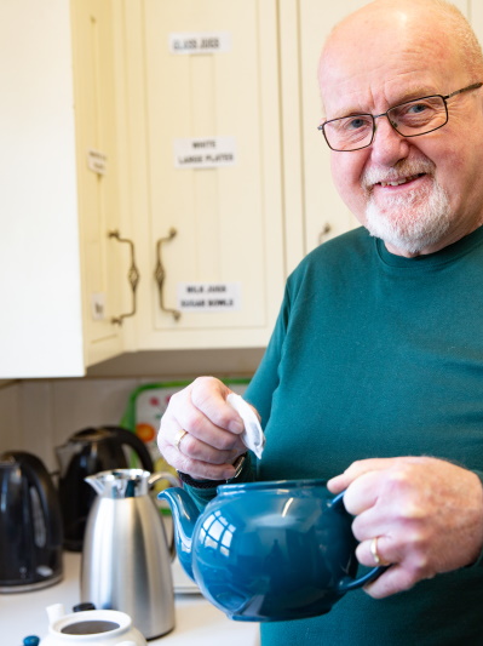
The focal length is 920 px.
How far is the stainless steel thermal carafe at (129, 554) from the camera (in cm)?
155.8
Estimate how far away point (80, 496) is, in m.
2.068
